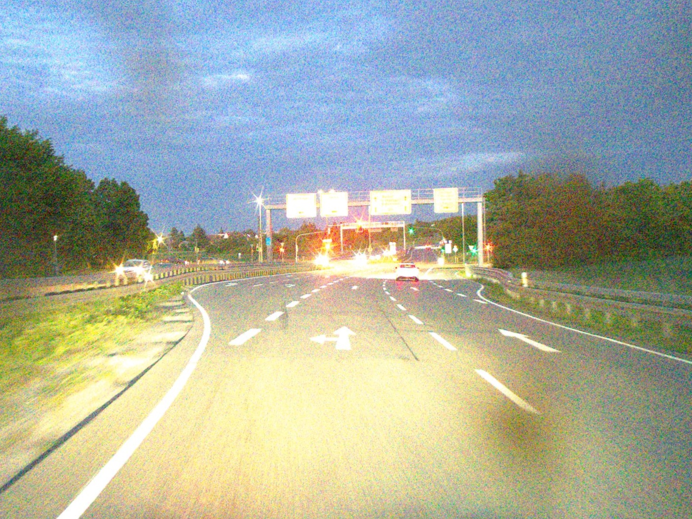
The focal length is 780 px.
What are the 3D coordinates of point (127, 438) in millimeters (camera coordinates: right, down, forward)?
(-1864, 1457, 6593)

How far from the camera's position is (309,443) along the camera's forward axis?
21.5 feet

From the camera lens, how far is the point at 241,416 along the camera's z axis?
25.0 ft

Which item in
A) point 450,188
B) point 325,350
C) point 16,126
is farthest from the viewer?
point 450,188

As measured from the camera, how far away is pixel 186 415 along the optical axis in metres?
7.66

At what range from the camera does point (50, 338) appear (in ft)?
48.1

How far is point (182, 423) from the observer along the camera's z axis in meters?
7.35

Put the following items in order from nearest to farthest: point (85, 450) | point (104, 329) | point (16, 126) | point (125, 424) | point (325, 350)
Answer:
point (85, 450), point (125, 424), point (325, 350), point (104, 329), point (16, 126)

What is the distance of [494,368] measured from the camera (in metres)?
11.4

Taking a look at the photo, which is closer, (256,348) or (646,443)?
(646,443)

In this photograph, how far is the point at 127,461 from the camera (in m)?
5.84

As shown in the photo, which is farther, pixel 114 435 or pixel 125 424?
pixel 125 424

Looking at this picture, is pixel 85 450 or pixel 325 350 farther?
pixel 325 350

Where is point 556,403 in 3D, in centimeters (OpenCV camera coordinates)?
(229, 150, 863)

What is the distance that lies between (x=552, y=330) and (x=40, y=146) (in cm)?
4117

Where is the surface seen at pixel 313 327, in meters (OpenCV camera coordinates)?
(-0.76, 1.50, 18.20)

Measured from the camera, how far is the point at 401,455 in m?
6.21

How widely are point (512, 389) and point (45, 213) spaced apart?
44.5 meters

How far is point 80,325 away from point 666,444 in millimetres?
12929

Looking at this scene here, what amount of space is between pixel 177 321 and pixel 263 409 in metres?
13.5

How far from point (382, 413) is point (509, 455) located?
6.32ft

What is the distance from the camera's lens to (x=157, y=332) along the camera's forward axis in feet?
55.7

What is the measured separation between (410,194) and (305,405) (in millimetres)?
71361
